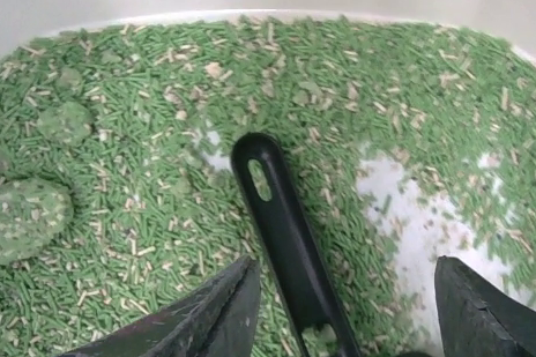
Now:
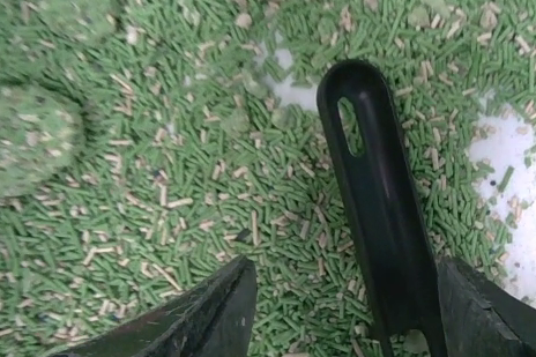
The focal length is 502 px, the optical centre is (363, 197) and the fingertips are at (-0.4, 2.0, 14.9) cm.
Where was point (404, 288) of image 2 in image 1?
[311, 294]
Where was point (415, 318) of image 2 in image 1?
[321, 316]
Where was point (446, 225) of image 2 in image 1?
[342, 244]
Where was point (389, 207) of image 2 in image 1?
[294, 235]
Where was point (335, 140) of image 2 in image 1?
[244, 190]
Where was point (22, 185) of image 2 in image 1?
[30, 249]
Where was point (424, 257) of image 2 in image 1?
[320, 270]
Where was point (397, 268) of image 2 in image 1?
[305, 280]
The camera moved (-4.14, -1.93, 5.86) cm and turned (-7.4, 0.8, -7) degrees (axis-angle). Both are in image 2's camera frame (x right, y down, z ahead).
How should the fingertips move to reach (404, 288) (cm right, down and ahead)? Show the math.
Same point in image 1: (311, 294)
Lens distortion: small
Without the rotation = (311, 294) rotated by (7.4, -0.8, 7) degrees = (297, 221)
Disparity in x = 297 - 404 = -107 px
Pixels from centre = 297 - 363 = -66 px
Depth = (focal length * move right - pixels from centre * move ahead) / disparity = (502 * (-4.14) - (-66) * 5.86) / (-107) = (-2078.28 - (-386.76)) / (-107) = -1691.52 / (-107) = 15.8 cm
Right of the camera = (x - centre x) * depth / focal length = (404 - 363) * 15.8 / 502 = 1.3 cm
Down from the camera = (y - centre y) * depth / focal length = (288 - 197) * 15.8 / 502 = 2.9 cm
From the fingertips = (right, down, depth) - fingertips = (1.3, 2.9, 15.8) - (-0.4, 2.0, 14.9) = (1.7, 0.9, 0.9) cm
Between the fingers? maybe
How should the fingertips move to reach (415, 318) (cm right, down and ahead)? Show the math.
Same point in image 1: (321, 316)
Lens distortion: small
Without the rotation = (321, 316) rotated by (7.4, -0.8, 7) degrees = (305, 243)
Disparity in x = 305 - 415 = -110 px
Pixels from centre = 305 - 363 = -58 px
Depth = (focal length * move right - pixels from centre * move ahead) / disparity = (502 * (-4.14) - (-58) * 5.86) / (-110) = (-2078.28 - (-339.88)) / (-110) = -1738.4 / (-110) = 15.8 cm
Right of the camera = (x - centre x) * depth / focal length = (415 - 363) * 15.8 / 502 = 1.6 cm
Down from the camera = (y - centre y) * depth / focal length = (318 - 197) * 15.8 / 502 = 3.8 cm
From the fingertips = (right, down, depth) - fingertips = (1.6, 3.8, 15.8) - (-0.4, 2.0, 14.9) = (2.0, 1.8, 0.9) cm
Between the fingers? no
